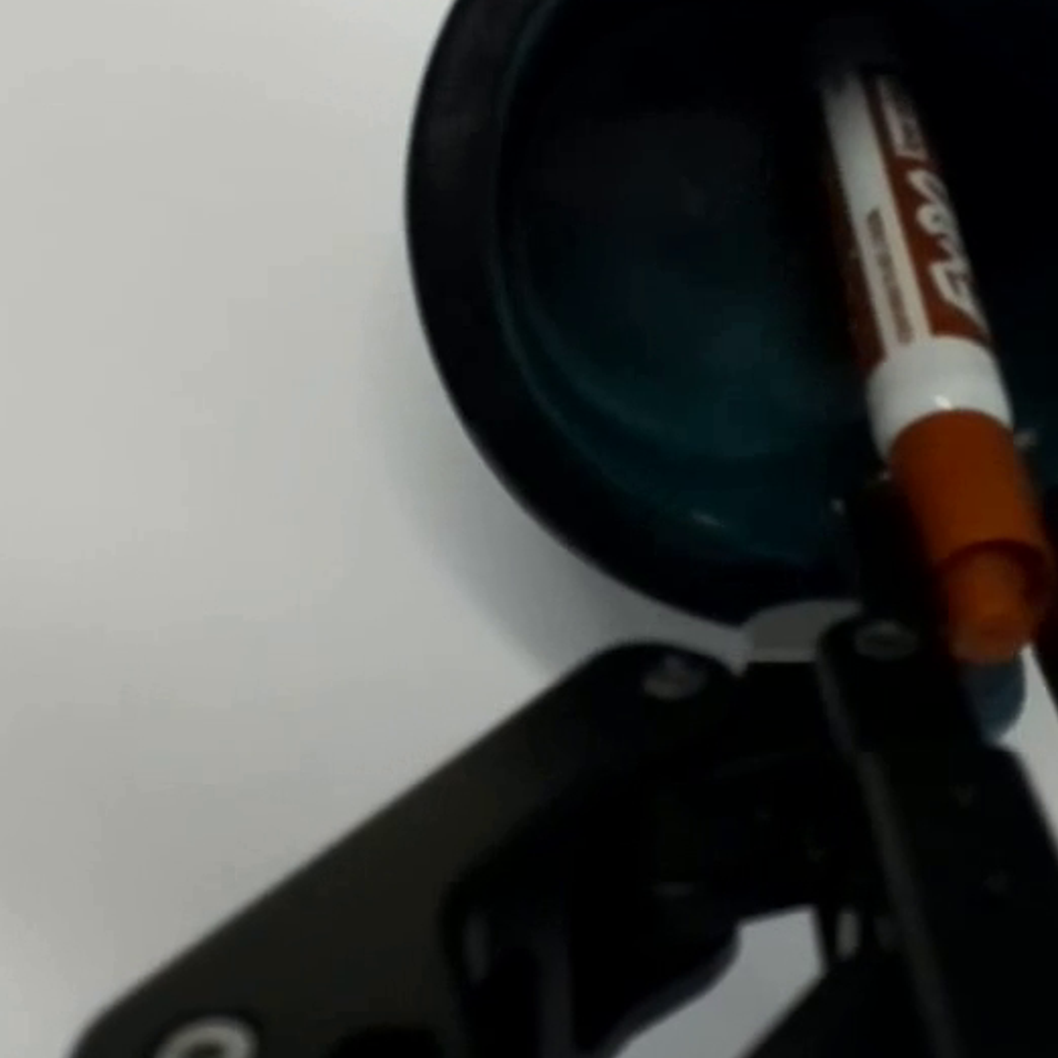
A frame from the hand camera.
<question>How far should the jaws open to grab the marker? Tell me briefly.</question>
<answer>0.015 m or so.</answer>
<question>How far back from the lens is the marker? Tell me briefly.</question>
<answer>I'd estimate 0.179 m.</answer>
